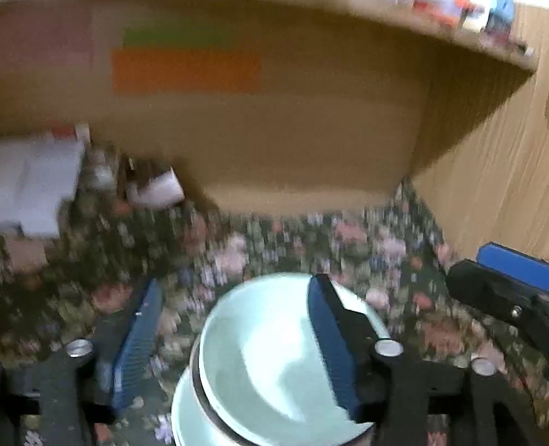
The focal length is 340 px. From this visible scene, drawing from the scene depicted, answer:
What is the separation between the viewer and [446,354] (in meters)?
0.338

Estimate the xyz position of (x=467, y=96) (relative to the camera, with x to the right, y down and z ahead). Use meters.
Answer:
(0.311, -0.189, 0.444)

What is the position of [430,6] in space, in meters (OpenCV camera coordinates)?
(0.157, -0.199, 0.249)

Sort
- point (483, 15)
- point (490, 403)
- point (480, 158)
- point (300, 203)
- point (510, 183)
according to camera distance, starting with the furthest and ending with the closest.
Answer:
point (300, 203), point (480, 158), point (510, 183), point (483, 15), point (490, 403)

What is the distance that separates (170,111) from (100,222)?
0.184 m

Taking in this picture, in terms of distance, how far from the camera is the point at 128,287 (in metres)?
0.371

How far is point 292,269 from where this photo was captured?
0.455 metres

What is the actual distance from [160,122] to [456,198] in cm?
46.9

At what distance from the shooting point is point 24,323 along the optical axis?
0.917 ft

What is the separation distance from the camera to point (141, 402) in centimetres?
25.1

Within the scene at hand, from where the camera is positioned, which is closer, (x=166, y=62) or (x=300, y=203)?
(x=166, y=62)

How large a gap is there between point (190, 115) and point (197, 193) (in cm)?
12.4

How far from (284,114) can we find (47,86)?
0.344 metres

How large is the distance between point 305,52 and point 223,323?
0.381m

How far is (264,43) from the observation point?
41.5 cm

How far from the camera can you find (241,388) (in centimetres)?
22.7

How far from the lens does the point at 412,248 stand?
539 millimetres

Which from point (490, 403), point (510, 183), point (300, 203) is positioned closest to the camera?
point (490, 403)

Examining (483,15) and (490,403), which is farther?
(483,15)

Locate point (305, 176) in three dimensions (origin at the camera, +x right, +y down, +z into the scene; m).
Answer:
(0.052, -0.076, 0.554)

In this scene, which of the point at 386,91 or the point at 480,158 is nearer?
the point at 480,158

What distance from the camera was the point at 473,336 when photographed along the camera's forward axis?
36.9cm

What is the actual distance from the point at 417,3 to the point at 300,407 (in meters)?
0.359
